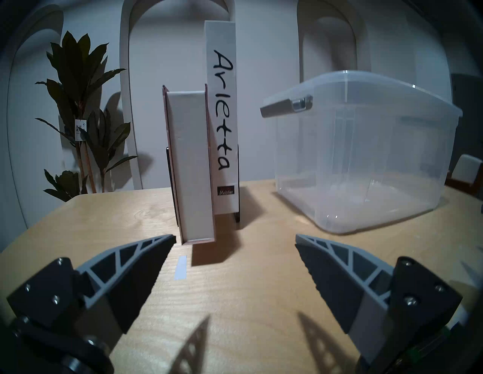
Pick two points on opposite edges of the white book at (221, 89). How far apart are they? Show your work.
True size ≈ 27.0 cm
Endpoints: (219, 21), (226, 213)
Size in pixels = √((226 - 219)² + (213 - 21)²) = 192 px
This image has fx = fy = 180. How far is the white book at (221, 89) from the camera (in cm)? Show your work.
Distance from the camera = focal length · true size / size in pixels = 180 · 27.0 / 192 = 25.3 cm
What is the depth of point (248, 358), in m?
0.12
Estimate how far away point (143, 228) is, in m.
0.32
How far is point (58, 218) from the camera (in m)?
0.35
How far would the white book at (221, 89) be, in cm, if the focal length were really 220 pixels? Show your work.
Distance from the camera = focal length · true size / size in pixels = 220 · 27.0 / 192 = 30.9 cm
